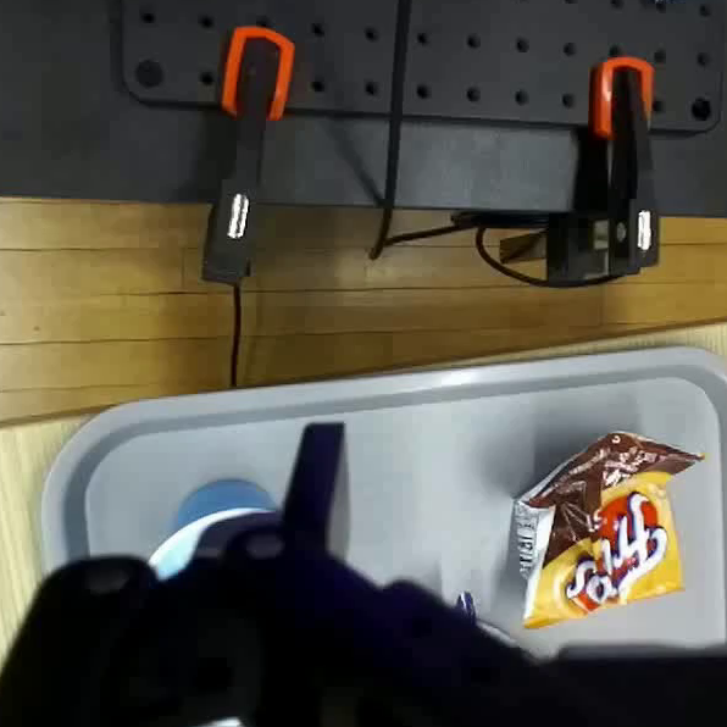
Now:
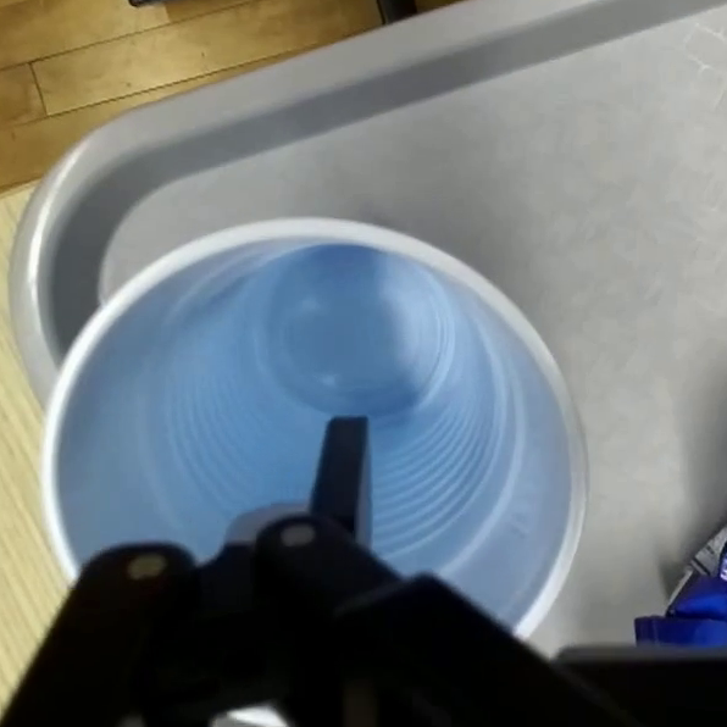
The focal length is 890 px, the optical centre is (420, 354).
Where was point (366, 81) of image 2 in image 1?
[268, 408]
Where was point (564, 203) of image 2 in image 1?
[351, 481]
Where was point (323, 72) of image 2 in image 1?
[248, 401]
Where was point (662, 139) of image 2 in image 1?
[405, 459]
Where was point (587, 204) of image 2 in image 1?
[363, 484]
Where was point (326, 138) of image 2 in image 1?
[236, 427]
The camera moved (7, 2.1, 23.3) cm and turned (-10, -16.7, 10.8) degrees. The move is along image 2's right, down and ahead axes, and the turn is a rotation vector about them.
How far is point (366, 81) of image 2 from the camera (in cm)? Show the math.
Same point in image 1: (268, 408)
Lens distortion: small
With the camera's turn undone = (268, 408) rotated by (10, 16.7, -10.8) degrees = (526, 255)
Disparity in y = 255 - 81 = 174 px
Pixels from centre = 255 - 354 = -99 px
Depth = (focal length · move down - pixels from centre · move ahead) / disparity = (890 · 2.1 - (-99) · 23.3) / 174 = (1869 - (-2306.7)) / 174 = 4175.7 / 174 = 24.0 cm
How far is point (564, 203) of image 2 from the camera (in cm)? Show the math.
Same point in image 1: (351, 481)
Lens distortion: small
With the camera's turn undone = (351, 481) rotated by (10, 16.7, -10.8) degrees = (623, 312)
Disparity in y = 312 - 203 = 109 px
Pixels from centre = 312 - 354 = -42 px
Depth = (focal length · move down - pixels from centre · move ahead) / disparity = (890 · 2.1 - (-42) · 23.3) / 109 = (1869 - (-978.6)) / 109 = 2847.6 / 109 = 26.1 cm
